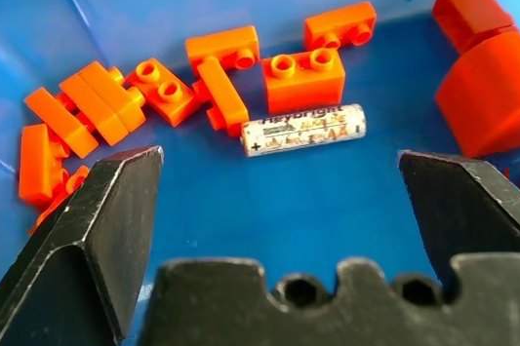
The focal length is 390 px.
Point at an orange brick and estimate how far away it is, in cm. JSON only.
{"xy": [308, 79], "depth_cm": 15.6}
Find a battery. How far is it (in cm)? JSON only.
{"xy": [328, 125], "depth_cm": 15.3}
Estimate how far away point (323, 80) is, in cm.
15.6
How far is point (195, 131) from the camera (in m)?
0.170
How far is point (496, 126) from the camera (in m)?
0.132
